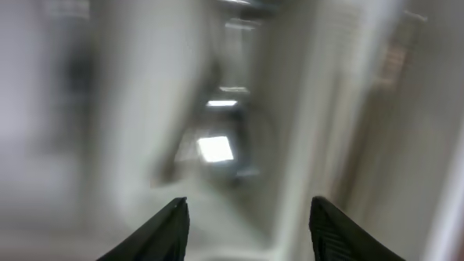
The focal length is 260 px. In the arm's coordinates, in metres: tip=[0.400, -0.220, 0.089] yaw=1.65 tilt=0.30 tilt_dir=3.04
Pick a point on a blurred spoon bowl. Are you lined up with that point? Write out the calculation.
Blurred spoon bowl: pixel (215, 148)
Where the gripper would land: (243, 147)
Offset right in the picture ≈ -0.020 m
Offset up in the picture ≈ 0.000 m
Picture right, in the arm's axes = (cos(yaw), sin(yaw)) = (cos(1.65), sin(1.65)) = (-0.079, 0.997)
Picture up, in the arm's axes = (-sin(yaw), cos(yaw)) = (-0.997, -0.079)
Move = offset right · picture right + offset up · picture up = -0.020 · (-0.079, 0.997) + 0.000 · (-0.997, -0.079) = (0.002, -0.020) m
Goal = tip + move = (0.400, -0.220) + (0.002, -0.020) = (0.402, -0.240) m
Distance to move = √(0.002² + (-0.020)²) = 0.02010 m
Lined up (within 0.02 m)? 0.02010 ≥ 0.02, so no
